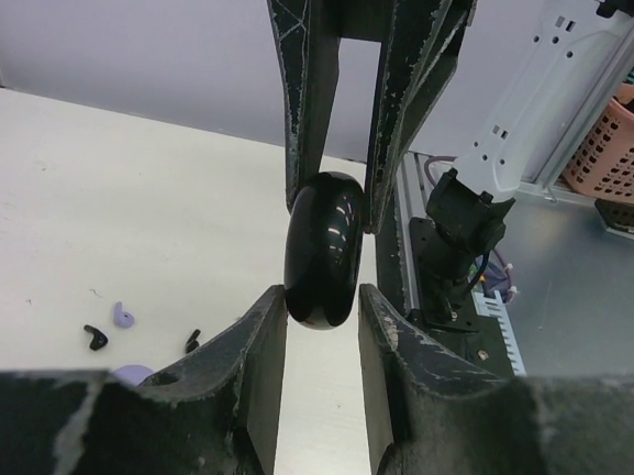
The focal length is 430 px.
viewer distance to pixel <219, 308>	46.4cm.
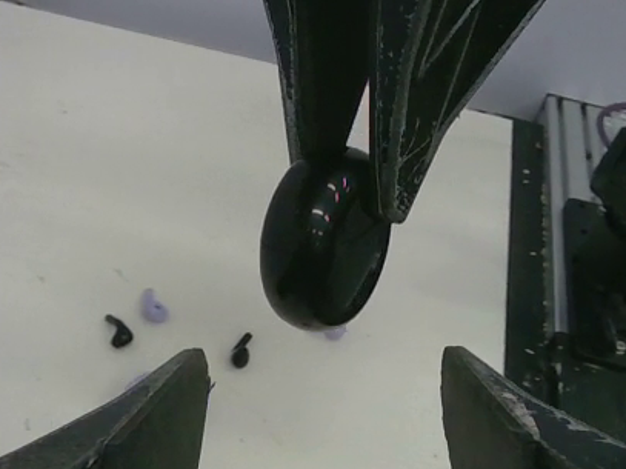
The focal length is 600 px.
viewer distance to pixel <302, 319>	14.7cm.
